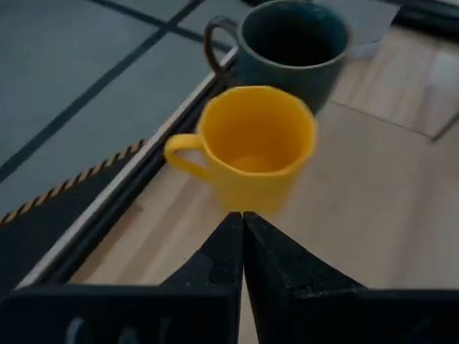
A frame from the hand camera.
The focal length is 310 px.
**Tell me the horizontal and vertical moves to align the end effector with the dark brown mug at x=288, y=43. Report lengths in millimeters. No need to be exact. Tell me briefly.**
I'd say 59mm to the right and 74mm up.

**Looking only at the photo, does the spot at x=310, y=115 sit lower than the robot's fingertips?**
No.

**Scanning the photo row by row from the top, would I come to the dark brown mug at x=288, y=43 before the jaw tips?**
Yes.

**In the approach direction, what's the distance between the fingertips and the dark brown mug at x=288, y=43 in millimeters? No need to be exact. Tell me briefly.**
236mm more.

